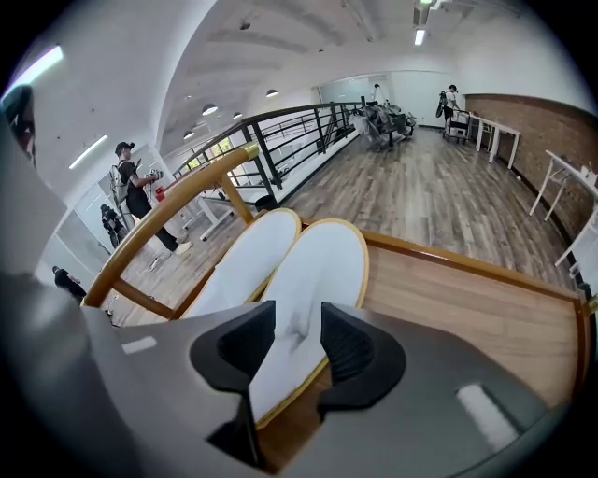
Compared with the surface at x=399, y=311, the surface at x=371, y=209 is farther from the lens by 1.09 m.
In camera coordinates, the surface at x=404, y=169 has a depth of 1.57 m.
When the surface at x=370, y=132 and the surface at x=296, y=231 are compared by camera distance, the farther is the surface at x=370, y=132.
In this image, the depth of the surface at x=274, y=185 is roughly 1.91 m.
